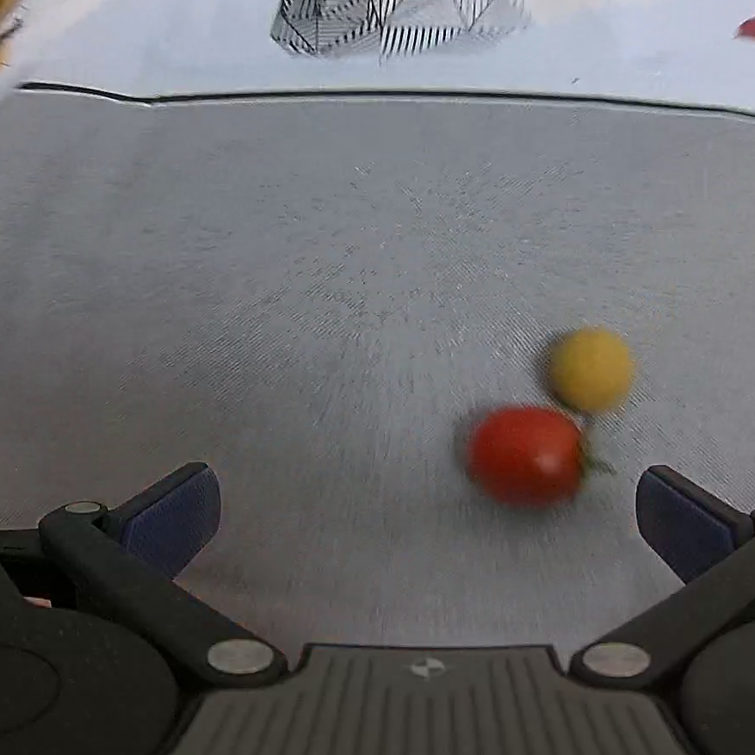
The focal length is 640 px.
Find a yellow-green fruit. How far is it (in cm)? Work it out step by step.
Position in the image: (590, 363)
Edge pixels: (548, 370), (634, 370)
Size in pixels = 634 - 548 = 86 px
Physical size ≈ 2.7 cm
Distance from the camera = focal length * physical size / size in pixels = 640 * 2.7 / 86 = 20.1 cm
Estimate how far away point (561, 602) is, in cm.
17.2
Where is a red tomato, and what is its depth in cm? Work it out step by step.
Position in the image: (528, 456)
Edge pixels: (469, 455), (585, 455)
Size in pixels = 585 - 469 = 116 px
Physical size ≈ 3.4 cm
Distance from the camera = focal length * physical size / size in pixels = 640 * 3.4 / 116 = 18.8 cm
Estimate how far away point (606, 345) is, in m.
0.20
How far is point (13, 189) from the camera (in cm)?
23.9
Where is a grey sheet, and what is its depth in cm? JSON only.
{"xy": [102, 293], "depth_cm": 22.1}
